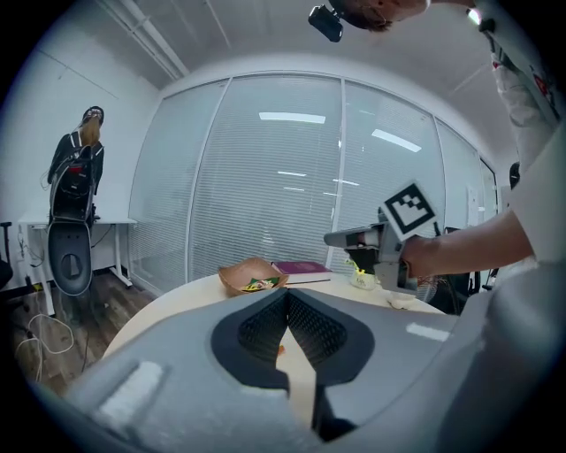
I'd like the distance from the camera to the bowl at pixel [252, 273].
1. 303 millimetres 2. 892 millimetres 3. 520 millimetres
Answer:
3
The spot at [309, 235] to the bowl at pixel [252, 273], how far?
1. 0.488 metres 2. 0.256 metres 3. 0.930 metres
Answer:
1
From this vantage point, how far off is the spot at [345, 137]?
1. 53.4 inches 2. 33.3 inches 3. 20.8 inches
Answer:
2
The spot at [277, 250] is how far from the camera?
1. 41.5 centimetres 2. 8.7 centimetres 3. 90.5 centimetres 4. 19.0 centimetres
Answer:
3
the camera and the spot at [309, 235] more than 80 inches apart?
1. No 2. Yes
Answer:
1
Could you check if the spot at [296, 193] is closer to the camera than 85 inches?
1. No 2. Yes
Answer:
2
